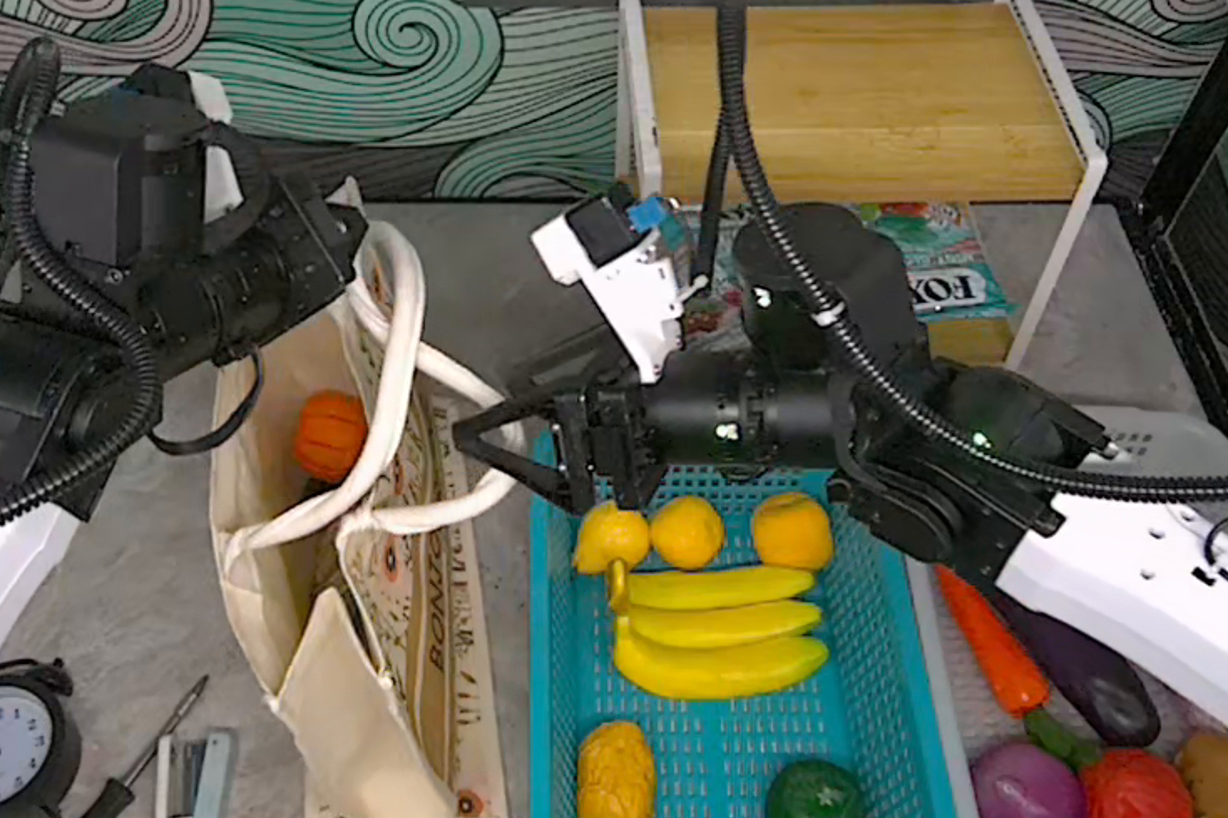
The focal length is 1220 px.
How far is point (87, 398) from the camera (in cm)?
44.9
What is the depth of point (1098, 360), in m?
1.12
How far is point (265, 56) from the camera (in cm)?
115.8
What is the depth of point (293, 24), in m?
1.12
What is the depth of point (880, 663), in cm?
85.1
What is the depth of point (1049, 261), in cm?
83.0
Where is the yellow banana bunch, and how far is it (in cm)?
(720, 631), 89.9 cm
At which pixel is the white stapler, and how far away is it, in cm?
(193, 777), 84.5 cm
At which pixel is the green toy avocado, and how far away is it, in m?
(815, 810), 0.805 m
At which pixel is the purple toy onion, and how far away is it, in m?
(1029, 800), 0.797 m
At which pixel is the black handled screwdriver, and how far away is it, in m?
(107, 808), 0.845 m
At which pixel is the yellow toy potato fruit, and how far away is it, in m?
(616, 773), 0.823 m
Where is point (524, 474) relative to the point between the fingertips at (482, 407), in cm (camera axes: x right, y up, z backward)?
2.2, -2.9, 5.0
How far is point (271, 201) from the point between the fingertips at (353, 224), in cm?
10.8
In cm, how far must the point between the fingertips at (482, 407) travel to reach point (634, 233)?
13.6
